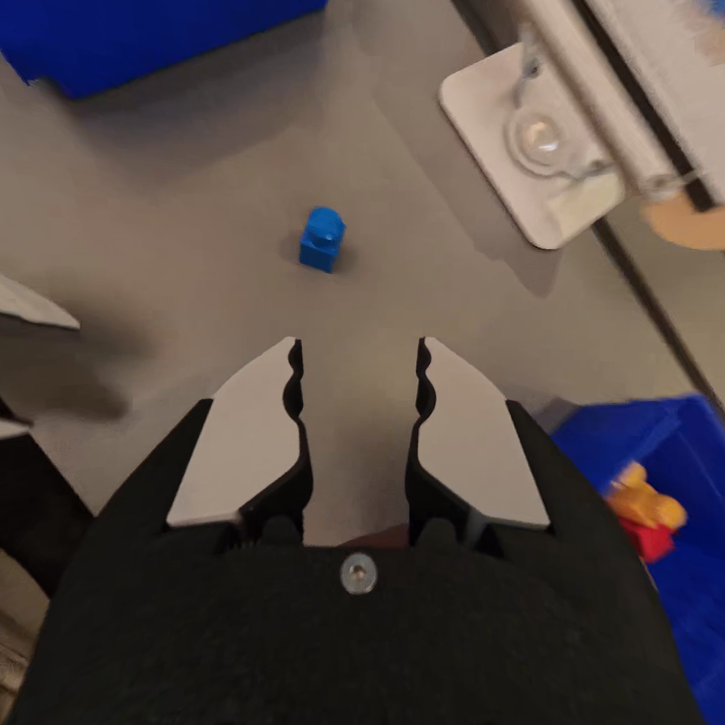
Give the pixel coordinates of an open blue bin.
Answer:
[647, 439]

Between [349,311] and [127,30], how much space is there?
268 mm

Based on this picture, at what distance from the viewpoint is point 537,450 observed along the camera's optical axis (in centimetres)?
7.5

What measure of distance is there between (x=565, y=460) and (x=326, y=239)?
0.720ft

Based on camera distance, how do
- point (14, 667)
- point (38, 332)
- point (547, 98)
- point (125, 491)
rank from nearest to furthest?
point (125, 491) < point (38, 332) < point (14, 667) < point (547, 98)

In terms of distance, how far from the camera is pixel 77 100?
0.832 feet

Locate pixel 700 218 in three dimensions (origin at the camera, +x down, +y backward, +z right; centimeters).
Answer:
(-10.7, -22.7, 25.2)

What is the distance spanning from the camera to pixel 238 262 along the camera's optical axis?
0.892 feet

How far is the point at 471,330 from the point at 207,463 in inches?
11.73

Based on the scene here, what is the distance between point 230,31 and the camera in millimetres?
278

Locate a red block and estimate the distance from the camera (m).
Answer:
(653,539), 0.305 m

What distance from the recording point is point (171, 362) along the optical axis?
252 mm

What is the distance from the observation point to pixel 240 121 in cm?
28.5

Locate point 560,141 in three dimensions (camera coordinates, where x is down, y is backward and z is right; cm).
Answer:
(-26.3, -36.2, 23.6)

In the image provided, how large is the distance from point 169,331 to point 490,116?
1.353ft

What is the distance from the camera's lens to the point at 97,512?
0.753 ft

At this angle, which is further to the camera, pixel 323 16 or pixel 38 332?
pixel 323 16

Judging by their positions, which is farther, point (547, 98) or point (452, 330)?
point (547, 98)

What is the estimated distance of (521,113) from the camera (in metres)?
0.353
